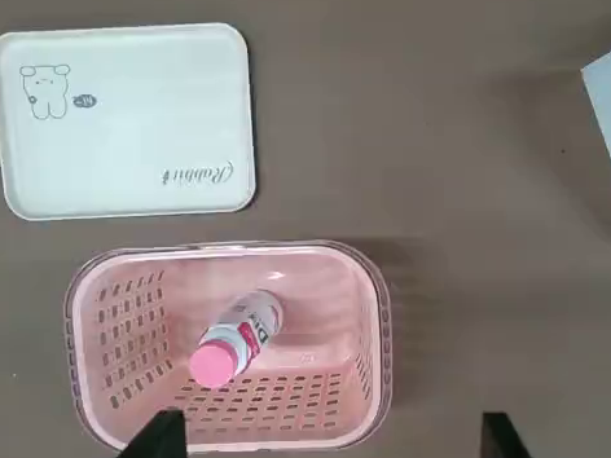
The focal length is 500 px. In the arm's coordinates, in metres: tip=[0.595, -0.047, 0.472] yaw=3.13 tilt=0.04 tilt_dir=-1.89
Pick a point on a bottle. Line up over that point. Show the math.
Bottle: at (245, 327)
Going straight down, the gripper lands at: (356, 282)
Gap right in the image ≈ -0.107 m
Gap up in the image ≈ -0.047 m
Image right, in the arm's axes = (cos(yaw), sin(yaw)) = (cos(3.13), sin(3.13)) = (-1.000, 0.012)
Image up, in the arm's axes = (-sin(yaw), cos(yaw)) = (-0.012, -1.000)
Move = gap right * image right + gap up * image up = -0.107 * (-1.000, 0.012) + (-0.047) * (-0.012, -1.000) = (0.108, 0.046) m
New position = tip + move = (0.595, -0.047) + (0.108, 0.046) = (0.703, -0.001) m
Distance to move = sqrt(0.108^2 + 0.046^2) = 0.117 m
Lined up before moving (within 0.02 m)? 0.117 >= 0.02, so no
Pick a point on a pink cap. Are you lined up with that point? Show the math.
Pink cap: at (212, 365)
Going straight down, the gripper lands at: (356, 282)
Gap right in the image ≈ -0.123 m
Gap up in the image ≈ -0.067 m
Image right, in the arm's axes = (cos(yaw), sin(yaw)) = (cos(3.13), sin(3.13)) = (-1.000, 0.012)
Image up, in the arm's axes = (-sin(yaw), cos(yaw)) = (-0.012, -1.000)
Move = gap right * image right + gap up * image up = -0.123 * (-1.000, 0.012) + (-0.067) * (-0.012, -1.000) = (0.124, 0.066) m
New position = tip + move = (0.595, -0.047) + (0.124, 0.066) = (0.719, 0.019) m
Distance to move = sqrt(0.124^2 + 0.066^2) = 0.140 m
Lined up (within 0.02 m)? 0.140 >= 0.02, so no
